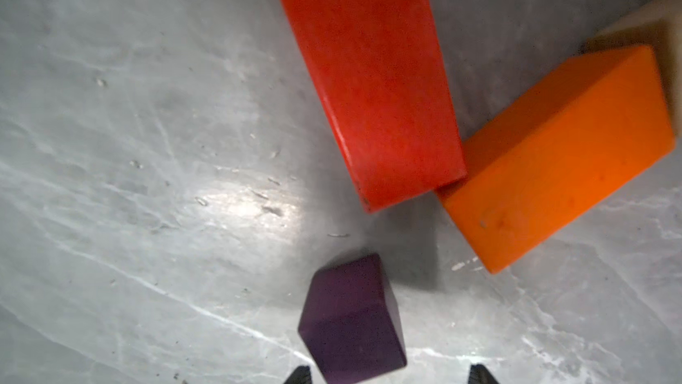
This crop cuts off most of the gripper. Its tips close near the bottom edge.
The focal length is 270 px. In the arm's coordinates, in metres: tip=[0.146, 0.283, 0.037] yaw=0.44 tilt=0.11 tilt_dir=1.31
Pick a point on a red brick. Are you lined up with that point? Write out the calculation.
Red brick: pixel (377, 92)
Where the gripper would land: (379, 382)
Offset right in the image ~ -0.002 m
Offset up in the image ~ 0.086 m
Image right, in the arm's axes = (cos(yaw), sin(yaw)) = (cos(0.44), sin(0.44)) = (0.905, 0.426)
Image up, in the arm's axes = (-sin(yaw), cos(yaw)) = (-0.426, 0.905)
Move = offset right * image right + offset up * image up = -0.002 * (0.905, 0.426) + 0.086 * (-0.426, 0.905) = (-0.038, 0.077) m
Target = tip + move = (0.146, 0.283) + (-0.038, 0.077) = (0.108, 0.360) m
Length of the move = sqrt((-0.038)**2 + 0.077**2) = 0.086 m
Lined up (within 0.02 m)? 0.086 >= 0.02, so no
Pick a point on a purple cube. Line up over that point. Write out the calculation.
Purple cube: pixel (351, 325)
Where the gripper would land: (379, 382)
Offset right in the image ~ -0.009 m
Offset up in the image ~ 0.023 m
Image right, in the arm's axes = (cos(yaw), sin(yaw)) = (cos(0.44), sin(0.44)) = (0.905, 0.426)
Image up, in the arm's axes = (-sin(yaw), cos(yaw)) = (-0.426, 0.905)
Move = offset right * image right + offset up * image up = -0.009 * (0.905, 0.426) + 0.023 * (-0.426, 0.905) = (-0.018, 0.017) m
Target = tip + move = (0.146, 0.283) + (-0.018, 0.017) = (0.128, 0.300) m
Length of the move = sqrt((-0.018)**2 + 0.017**2) = 0.025 m
Lined up to begin with (within 0.02 m)? 0.025 >= 0.02, so no
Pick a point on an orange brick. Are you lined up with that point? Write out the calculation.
Orange brick: pixel (559, 155)
Where the gripper would land: (379, 382)
Offset right in the image ~ 0.049 m
Offset up in the image ~ 0.071 m
Image right, in the arm's axes = (cos(yaw), sin(yaw)) = (cos(0.44), sin(0.44)) = (0.905, 0.426)
Image up, in the arm's axes = (-sin(yaw), cos(yaw)) = (-0.426, 0.905)
Move = offset right * image right + offset up * image up = 0.049 * (0.905, 0.426) + 0.071 * (-0.426, 0.905) = (0.014, 0.085) m
Target = tip + move = (0.146, 0.283) + (0.014, 0.085) = (0.160, 0.368) m
Length of the move = sqrt(0.014**2 + 0.085**2) = 0.086 m
Lined up (within 0.02 m)? 0.086 >= 0.02, so no
